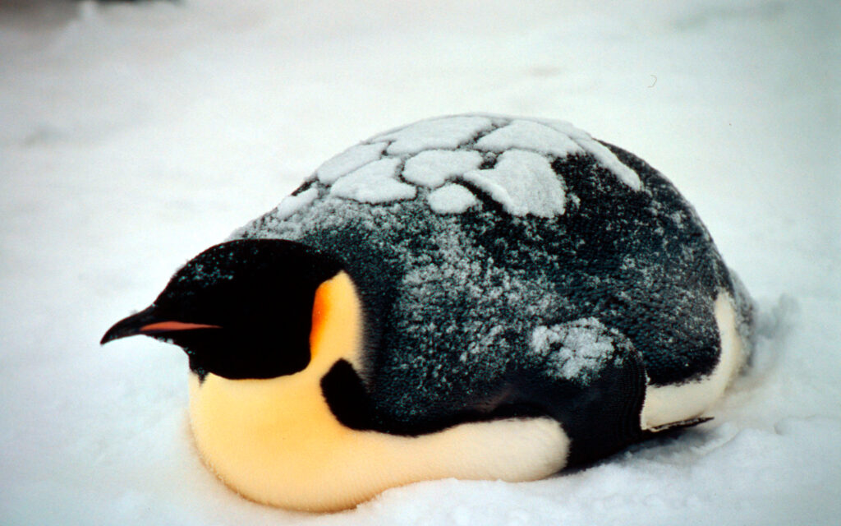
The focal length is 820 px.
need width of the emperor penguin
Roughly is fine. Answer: about 0.42 metres
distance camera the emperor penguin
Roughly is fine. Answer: about 0.94 metres
